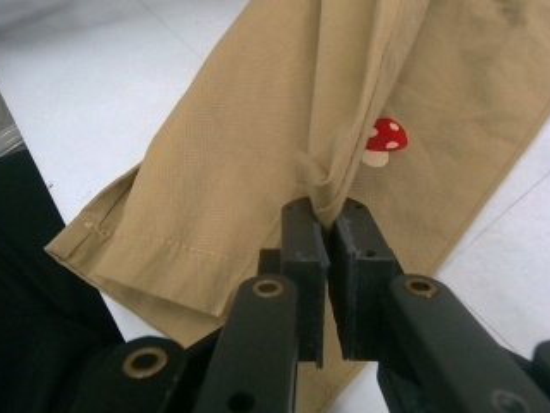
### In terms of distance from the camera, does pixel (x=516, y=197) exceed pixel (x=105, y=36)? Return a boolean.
False

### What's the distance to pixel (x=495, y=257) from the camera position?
140 mm

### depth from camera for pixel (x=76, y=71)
237 mm

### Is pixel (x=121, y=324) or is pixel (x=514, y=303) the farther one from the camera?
Pixel (x=121, y=324)

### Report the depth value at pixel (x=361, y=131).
140 mm

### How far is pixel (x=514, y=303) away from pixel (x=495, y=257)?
18 mm

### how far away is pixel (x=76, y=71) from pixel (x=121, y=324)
169 mm

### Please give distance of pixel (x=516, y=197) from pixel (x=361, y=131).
71 mm

